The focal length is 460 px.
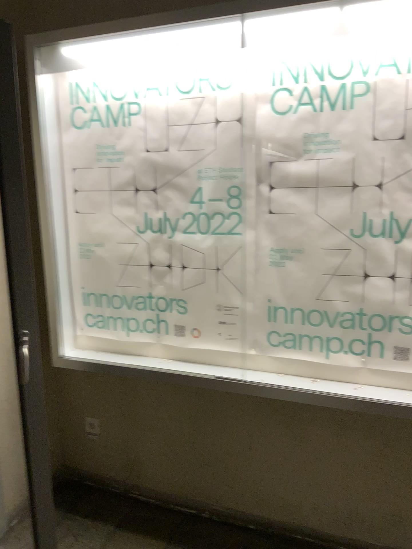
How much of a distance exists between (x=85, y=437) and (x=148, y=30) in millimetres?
1985

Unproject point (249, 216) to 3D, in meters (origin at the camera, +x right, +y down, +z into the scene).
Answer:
(0.18, -0.21, 1.88)

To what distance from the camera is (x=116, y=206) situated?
210cm

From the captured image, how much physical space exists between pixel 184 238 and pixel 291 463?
1102 millimetres

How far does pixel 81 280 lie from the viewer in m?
2.23

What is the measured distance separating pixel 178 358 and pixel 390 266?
1.01 metres

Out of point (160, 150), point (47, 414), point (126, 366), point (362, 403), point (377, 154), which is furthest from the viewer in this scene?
point (47, 414)

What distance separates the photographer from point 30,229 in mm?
1609

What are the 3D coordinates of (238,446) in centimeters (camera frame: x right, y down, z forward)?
(15, 82, 212)

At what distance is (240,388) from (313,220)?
2.50ft

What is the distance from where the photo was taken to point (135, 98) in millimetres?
1980

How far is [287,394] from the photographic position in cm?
188

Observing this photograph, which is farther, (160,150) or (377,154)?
(160,150)

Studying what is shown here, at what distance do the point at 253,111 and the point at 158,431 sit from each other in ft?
5.09

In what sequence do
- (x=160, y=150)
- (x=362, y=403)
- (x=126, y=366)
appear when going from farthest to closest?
(x=126, y=366) > (x=160, y=150) > (x=362, y=403)

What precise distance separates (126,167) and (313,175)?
0.82m

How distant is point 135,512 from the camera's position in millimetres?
2262

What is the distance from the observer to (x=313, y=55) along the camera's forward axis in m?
1.69

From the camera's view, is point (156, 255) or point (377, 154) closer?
point (377, 154)

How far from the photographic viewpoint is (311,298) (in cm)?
184

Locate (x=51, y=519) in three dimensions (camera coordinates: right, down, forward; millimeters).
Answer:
(-590, 963, 1760)

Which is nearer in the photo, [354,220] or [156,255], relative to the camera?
[354,220]

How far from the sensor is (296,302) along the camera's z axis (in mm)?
1869
